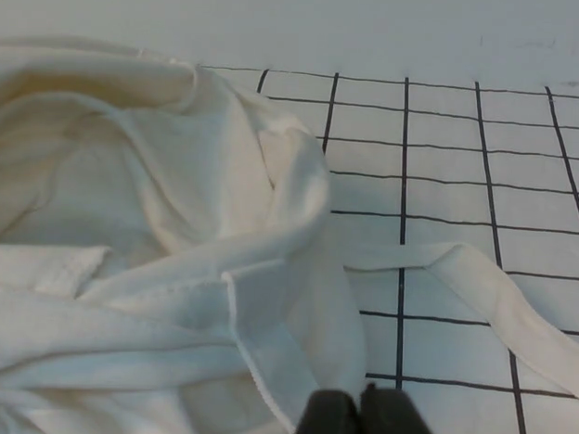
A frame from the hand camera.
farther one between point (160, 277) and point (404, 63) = point (404, 63)
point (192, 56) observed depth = 59 cm
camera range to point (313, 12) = 56 cm
